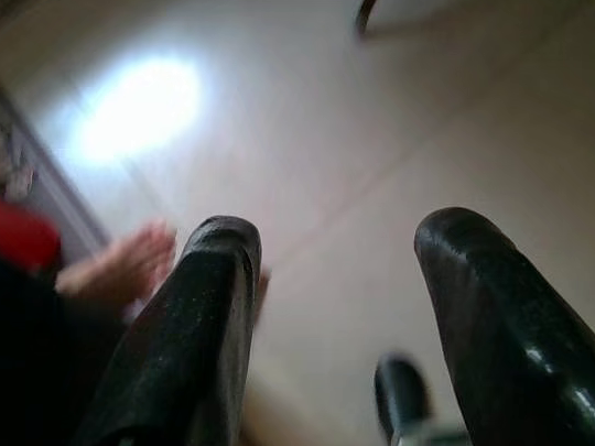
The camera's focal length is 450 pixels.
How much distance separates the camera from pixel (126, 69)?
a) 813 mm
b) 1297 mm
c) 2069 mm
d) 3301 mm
a) 813 mm
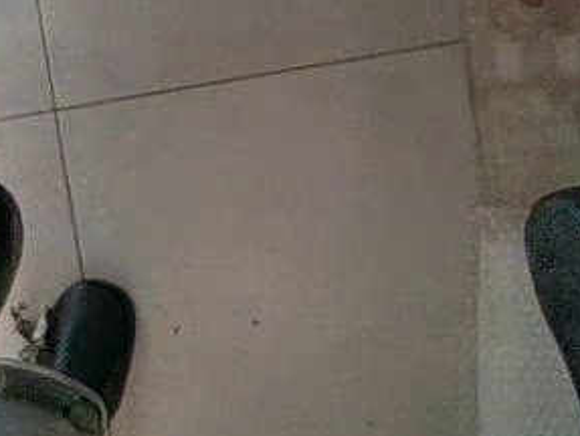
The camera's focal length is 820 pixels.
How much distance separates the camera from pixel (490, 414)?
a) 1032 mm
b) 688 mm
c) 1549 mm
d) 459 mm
b) 688 mm
